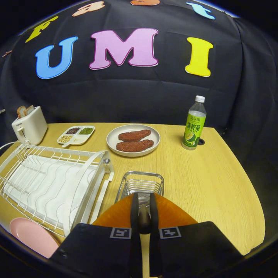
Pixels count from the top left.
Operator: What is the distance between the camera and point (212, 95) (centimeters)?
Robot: about 60.7 cm
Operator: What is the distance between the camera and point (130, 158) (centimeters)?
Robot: about 40.1 cm
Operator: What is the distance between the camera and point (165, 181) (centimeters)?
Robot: about 31.5 cm
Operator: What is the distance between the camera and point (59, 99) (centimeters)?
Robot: about 61.6 cm
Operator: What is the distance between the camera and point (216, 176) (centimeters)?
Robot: about 30.9 cm
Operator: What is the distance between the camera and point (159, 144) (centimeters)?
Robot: about 46.3 cm
